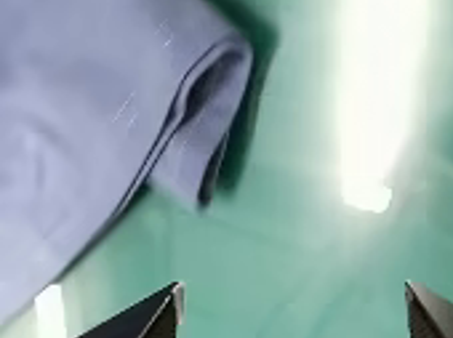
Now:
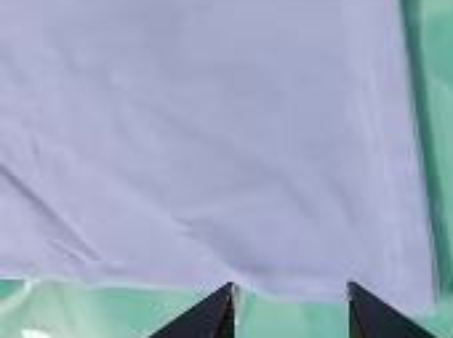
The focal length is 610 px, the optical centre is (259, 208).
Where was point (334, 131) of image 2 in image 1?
out of view
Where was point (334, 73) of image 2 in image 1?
out of view
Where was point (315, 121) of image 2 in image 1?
out of view
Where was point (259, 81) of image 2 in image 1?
out of view
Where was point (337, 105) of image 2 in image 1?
out of view
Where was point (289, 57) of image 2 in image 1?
out of view
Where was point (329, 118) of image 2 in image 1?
out of view
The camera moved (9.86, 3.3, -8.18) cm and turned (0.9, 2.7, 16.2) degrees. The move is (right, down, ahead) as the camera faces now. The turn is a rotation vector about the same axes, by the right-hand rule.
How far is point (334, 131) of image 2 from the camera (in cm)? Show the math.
Match in image 1: out of view, so can't triangulate
Depth by eye ≈ 27.8 cm
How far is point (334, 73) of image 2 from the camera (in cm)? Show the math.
Match in image 1: out of view, so can't triangulate
Depth by eye ≈ 26.6 cm
